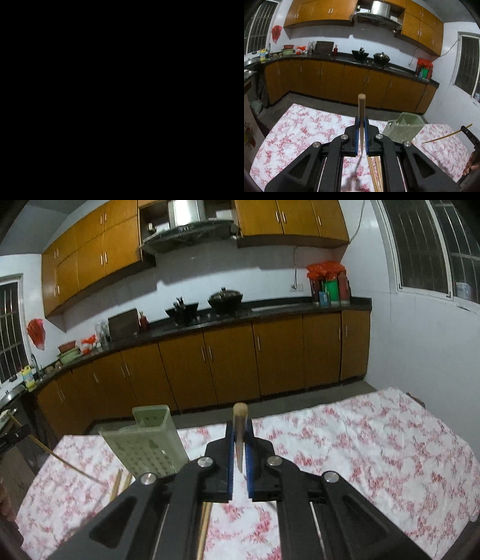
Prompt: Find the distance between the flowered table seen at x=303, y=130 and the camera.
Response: It's roughly 0.29 m from the lens.

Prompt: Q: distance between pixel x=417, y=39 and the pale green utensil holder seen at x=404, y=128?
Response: Looks like 1.82 m.

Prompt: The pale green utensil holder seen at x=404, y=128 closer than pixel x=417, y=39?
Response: Yes.

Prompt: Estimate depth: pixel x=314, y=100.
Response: Roughly 1.54 m.

